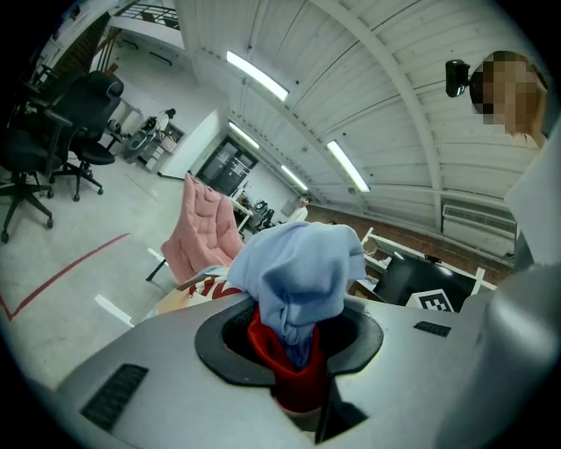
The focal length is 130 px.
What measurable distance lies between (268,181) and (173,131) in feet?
11.20

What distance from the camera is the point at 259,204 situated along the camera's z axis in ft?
10.99

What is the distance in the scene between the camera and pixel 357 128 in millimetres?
1669

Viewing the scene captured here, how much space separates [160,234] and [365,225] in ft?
13.65

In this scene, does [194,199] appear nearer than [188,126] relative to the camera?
Yes

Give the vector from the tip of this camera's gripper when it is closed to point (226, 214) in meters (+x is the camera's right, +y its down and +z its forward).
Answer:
(-0.551, -0.144, 1.101)

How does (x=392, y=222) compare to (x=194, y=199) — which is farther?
(x=392, y=222)

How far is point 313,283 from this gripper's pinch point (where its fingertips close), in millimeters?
46

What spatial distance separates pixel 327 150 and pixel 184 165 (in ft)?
13.88

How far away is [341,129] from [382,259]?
264.2cm

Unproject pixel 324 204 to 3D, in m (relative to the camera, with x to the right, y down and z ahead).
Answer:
(1.616, -0.747, 5.008)

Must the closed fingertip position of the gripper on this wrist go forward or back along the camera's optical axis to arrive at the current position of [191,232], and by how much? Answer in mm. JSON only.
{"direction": "forward", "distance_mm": 560}

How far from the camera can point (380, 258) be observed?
239.3 centimetres

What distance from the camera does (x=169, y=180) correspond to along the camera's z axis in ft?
9.76

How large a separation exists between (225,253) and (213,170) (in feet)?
15.66

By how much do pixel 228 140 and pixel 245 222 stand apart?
3.76 meters

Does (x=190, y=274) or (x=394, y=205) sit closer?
(x=190, y=274)

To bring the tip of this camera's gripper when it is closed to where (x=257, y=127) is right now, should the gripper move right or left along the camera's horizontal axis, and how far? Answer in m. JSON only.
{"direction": "left", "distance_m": 0.814}

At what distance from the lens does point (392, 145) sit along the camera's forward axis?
147.1cm

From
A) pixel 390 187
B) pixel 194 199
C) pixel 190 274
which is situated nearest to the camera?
pixel 190 274

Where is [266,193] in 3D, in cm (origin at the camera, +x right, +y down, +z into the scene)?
(-61.7, -115.4, 490.4)

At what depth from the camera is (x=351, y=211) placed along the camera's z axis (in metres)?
3.85

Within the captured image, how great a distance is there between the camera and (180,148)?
2.66m

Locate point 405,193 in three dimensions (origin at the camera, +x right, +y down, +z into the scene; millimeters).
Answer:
(2371, -594, 2006)

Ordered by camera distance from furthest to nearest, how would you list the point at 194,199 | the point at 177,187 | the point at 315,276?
the point at 177,187 > the point at 194,199 > the point at 315,276

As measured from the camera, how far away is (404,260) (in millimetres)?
1499

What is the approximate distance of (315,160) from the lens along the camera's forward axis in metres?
3.36
